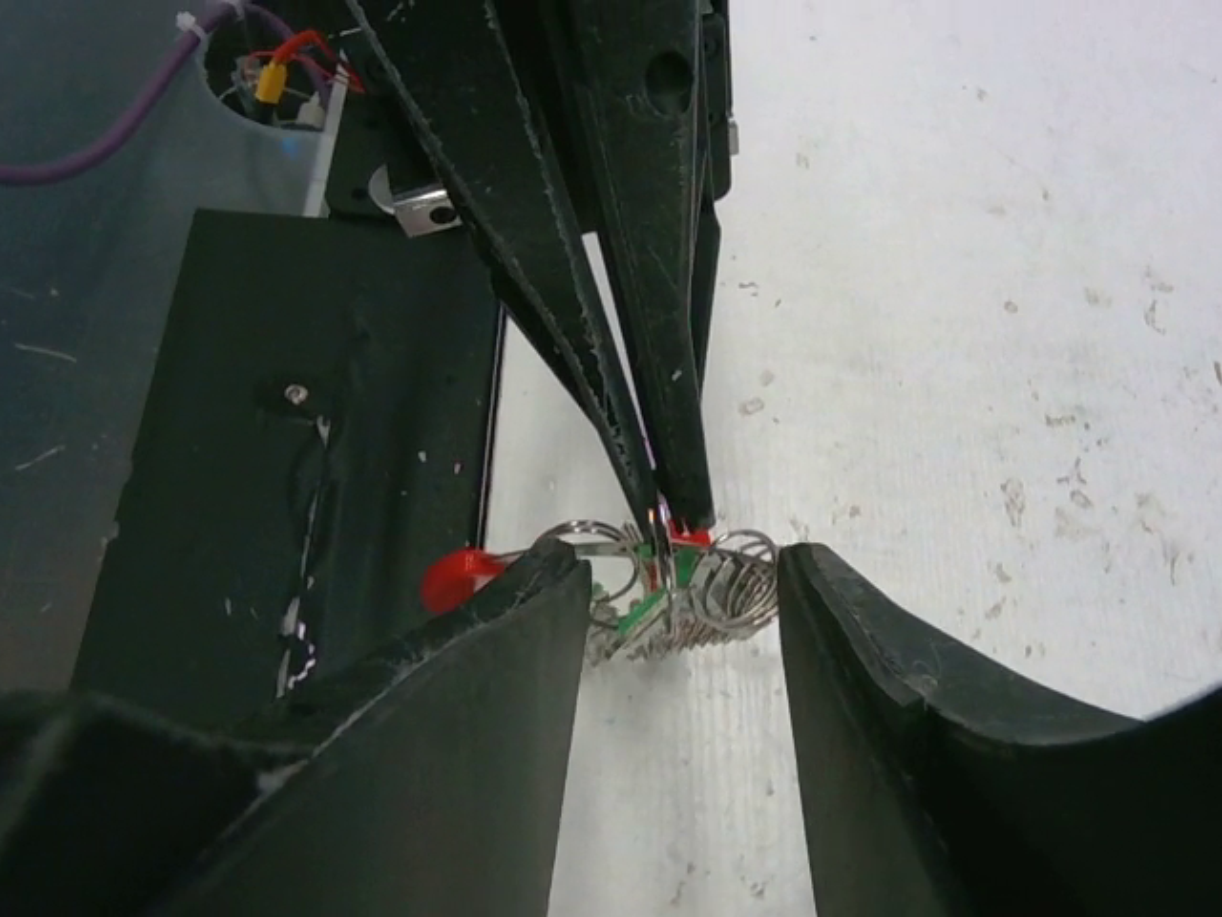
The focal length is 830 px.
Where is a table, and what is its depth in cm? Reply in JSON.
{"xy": [1137, 383], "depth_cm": 39.8}
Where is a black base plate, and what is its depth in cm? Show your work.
Pixel: (275, 480)
Opposite edges: (142, 428), (478, 519)
Span in the image = √((478 - 142)² + (519 - 428)²) = 348 px
Physical span ≈ 13.6 cm
Depth = focal length · physical span / span in the image = 830 · 13.6 / 348 = 32.4 cm
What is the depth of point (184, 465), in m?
0.32
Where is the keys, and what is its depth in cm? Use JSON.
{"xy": [644, 608], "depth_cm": 17.5}
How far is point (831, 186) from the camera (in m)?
0.42
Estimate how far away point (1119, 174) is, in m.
0.45
